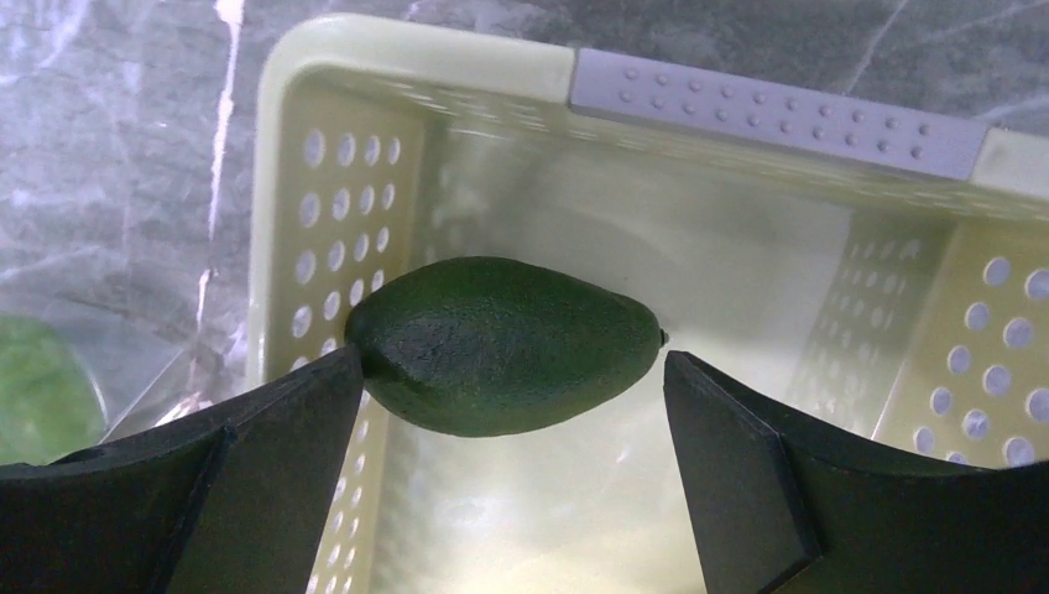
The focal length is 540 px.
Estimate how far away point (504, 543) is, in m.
0.233
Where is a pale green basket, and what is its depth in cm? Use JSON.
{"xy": [408, 74], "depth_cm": 10.9}
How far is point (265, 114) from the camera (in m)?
0.113
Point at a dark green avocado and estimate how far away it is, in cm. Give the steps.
Position in the image: (500, 322)
Edges: (501, 257), (512, 434)
Size in the image = √((512 - 501)² + (434 - 257)²) = 177 px
True size ≈ 5.3 cm
Depth = focal length × true size / size in the image = 540 × 5.3 / 177 = 16.2 cm
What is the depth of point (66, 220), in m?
0.217
